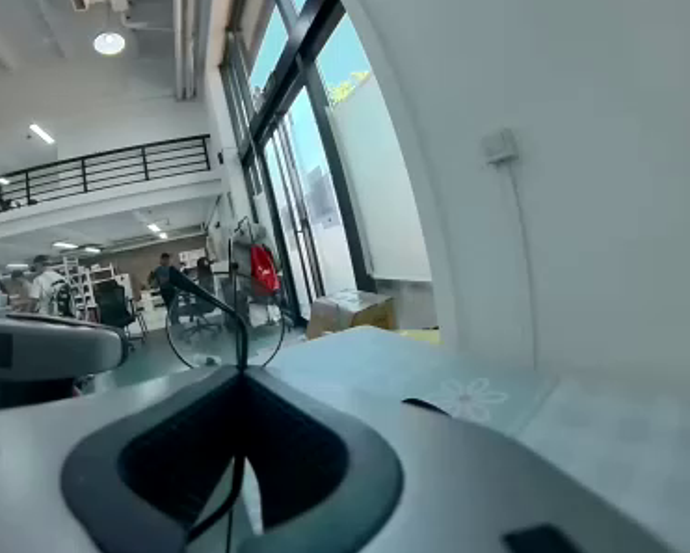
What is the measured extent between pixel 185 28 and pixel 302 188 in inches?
140.97

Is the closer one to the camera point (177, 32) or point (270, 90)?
point (270, 90)

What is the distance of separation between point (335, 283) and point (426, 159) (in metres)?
1.742

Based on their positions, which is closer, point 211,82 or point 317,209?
point 317,209

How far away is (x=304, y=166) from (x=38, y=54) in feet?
19.590

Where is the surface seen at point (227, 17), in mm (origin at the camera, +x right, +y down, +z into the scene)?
(-1447, -3847, 2842)

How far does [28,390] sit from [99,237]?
5.912 m

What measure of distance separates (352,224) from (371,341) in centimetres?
129.6

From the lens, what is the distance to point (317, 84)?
1897mm

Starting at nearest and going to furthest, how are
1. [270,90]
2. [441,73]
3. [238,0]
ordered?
[441,73] < [270,90] < [238,0]

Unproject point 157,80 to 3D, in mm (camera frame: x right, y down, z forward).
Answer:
(-3492, -3900, 3822)

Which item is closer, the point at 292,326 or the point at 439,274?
the point at 439,274

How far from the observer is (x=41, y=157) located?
2.913 metres

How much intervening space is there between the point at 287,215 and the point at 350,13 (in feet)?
7.758

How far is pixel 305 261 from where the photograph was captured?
2.915 m

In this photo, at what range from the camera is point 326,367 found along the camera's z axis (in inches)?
32.34

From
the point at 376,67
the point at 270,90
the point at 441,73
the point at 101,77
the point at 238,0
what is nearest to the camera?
the point at 441,73

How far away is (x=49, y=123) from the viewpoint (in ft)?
9.190

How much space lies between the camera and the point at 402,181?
5.357 feet

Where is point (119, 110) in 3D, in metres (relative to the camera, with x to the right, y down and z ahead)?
(-4.143, -3.179, 3.568)

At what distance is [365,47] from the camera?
1000 millimetres

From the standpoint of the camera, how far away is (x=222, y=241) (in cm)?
469.4

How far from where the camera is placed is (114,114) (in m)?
3.526
